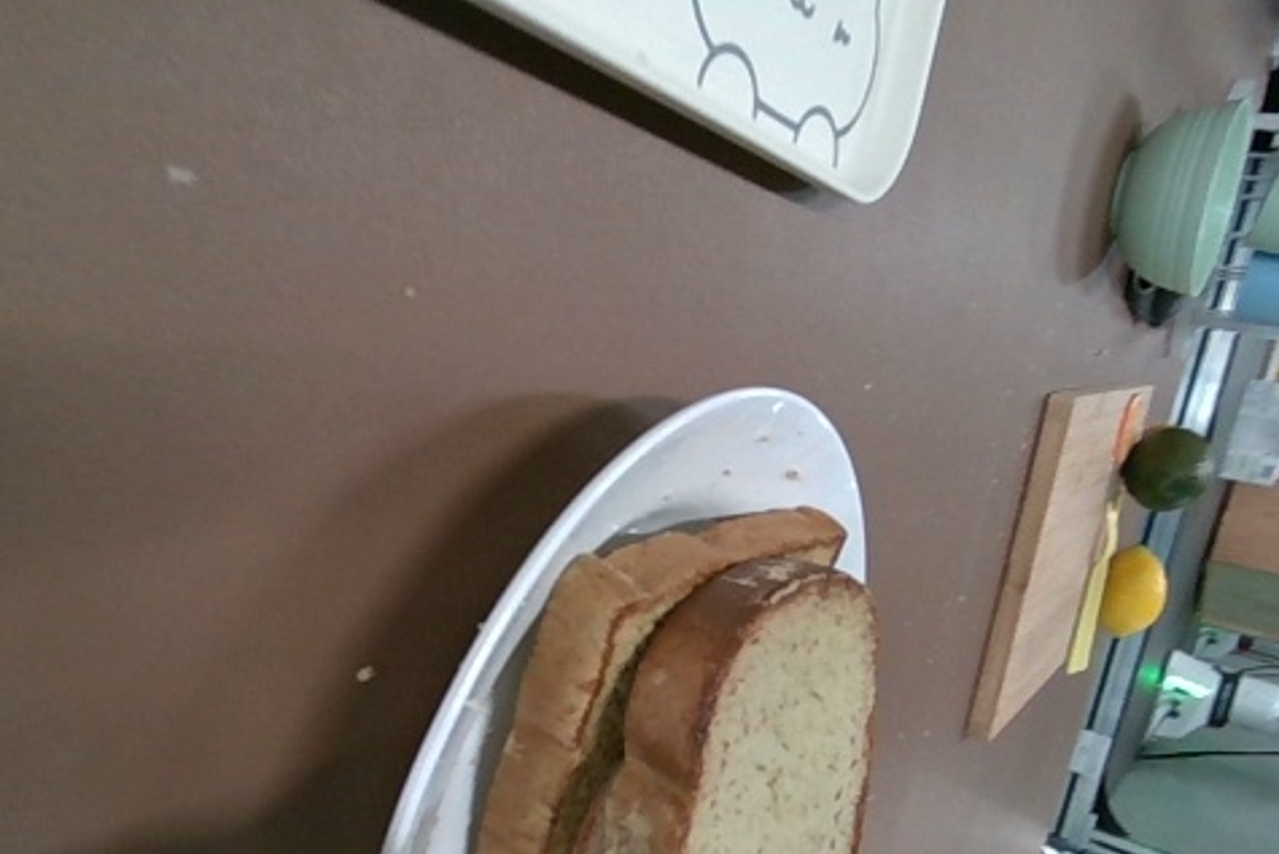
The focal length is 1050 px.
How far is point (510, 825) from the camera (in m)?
0.212
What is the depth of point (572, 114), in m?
0.218
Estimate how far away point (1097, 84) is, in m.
0.555
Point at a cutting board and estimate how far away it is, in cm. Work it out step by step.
Location: (1073, 483)
Edges: (1016, 713), (1100, 392)
Size in the image = √((1100 − 1016)² + (713 − 392)²) = 332 px
True size ≈ 23.5 cm
Depth = focal length × true size / size in the image = 1050 × 23.5 / 332 = 74.3 cm
